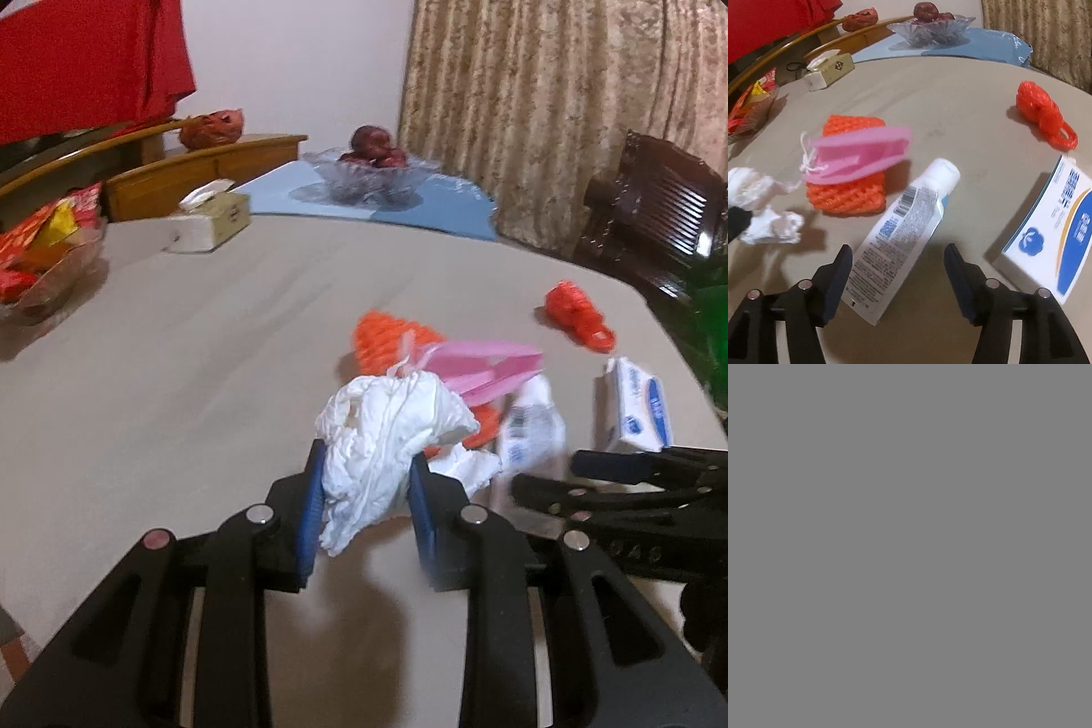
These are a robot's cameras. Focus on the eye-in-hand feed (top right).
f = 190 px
Estimate depth: the pink paper bag at (861, 158).
a) 6 cm b) 13 cm c) 27 cm
=> b)
How wide must the gripper open to fit around the white squeeze tube at (907, 226)?
a) 8 cm b) 4 cm c) 2 cm d) 1 cm
=> b)
What's the distance from my viewpoint to the white squeeze tube at (907, 226)?
a) 14 cm b) 29 cm
=> a)
